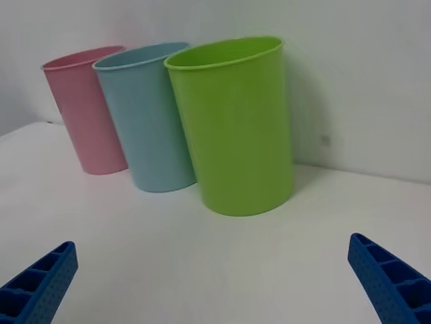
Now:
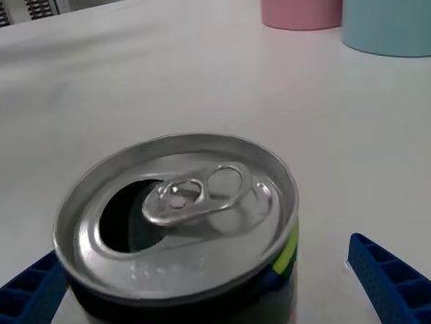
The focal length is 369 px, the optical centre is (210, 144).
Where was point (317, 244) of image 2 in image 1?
out of view
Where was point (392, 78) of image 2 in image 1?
[154, 215]
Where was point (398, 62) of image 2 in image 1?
[163, 197]
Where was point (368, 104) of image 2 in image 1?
[135, 242]
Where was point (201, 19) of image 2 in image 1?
[35, 170]
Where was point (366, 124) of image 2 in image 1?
[129, 261]
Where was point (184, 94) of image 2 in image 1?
[15, 261]
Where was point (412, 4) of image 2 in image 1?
[159, 162]
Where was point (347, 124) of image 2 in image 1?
[118, 263]
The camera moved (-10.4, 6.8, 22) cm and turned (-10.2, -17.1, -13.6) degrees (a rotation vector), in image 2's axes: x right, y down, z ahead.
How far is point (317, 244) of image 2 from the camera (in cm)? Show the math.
Same point in image 1: out of view, so can't triangulate
Depth by eye ≈ 19.3 cm
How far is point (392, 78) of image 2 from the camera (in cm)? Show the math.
Same point in image 1: (154, 215)
Lens distortion: small
Without the rotation = (154, 215) rotated by (10.2, 17.1, 13.6) degrees = (257, 147)
Parallax in x = 257 - 392 = -135 px
Pixels from centre = 257 - 210 = 47 px
Depth = (focal length * move right - pixels from centre * move ahead) / parallax = (369 * (-10.4) - 47 * 22) / (-135) = (-3837.6 - 1034) / (-135) = -4871.6 / (-135) = 36.1 cm
